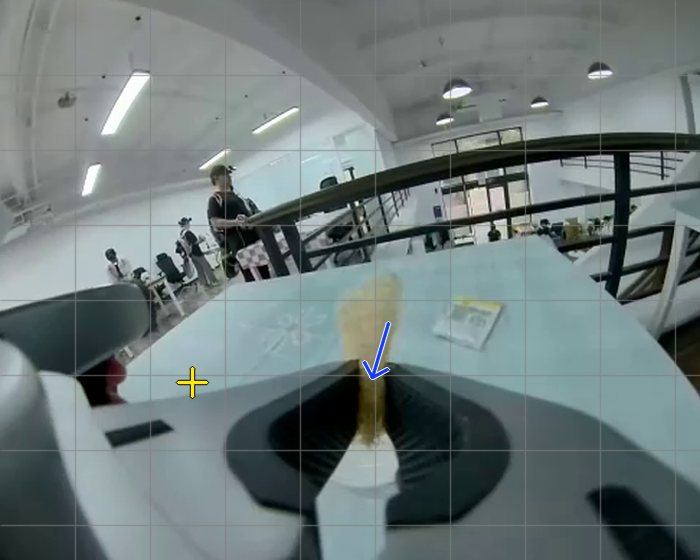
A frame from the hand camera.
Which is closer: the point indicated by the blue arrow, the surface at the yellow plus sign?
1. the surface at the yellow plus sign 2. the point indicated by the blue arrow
2
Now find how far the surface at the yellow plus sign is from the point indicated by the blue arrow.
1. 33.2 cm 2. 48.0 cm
2
